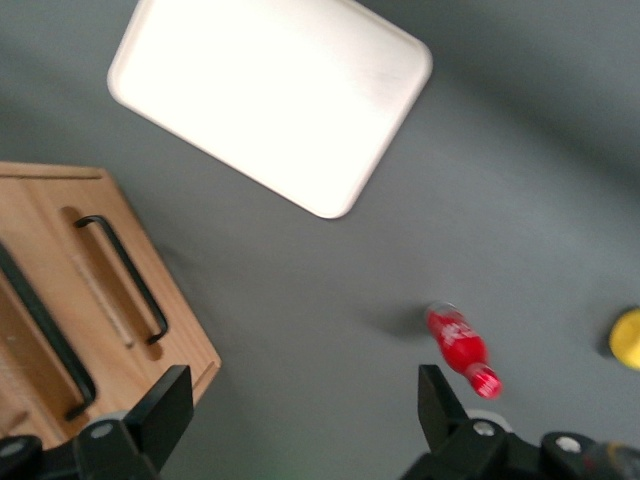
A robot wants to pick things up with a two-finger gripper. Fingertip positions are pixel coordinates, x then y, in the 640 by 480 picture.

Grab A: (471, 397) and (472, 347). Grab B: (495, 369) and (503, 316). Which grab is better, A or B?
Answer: A

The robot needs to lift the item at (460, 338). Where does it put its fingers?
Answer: [[447, 372], [507, 360]]

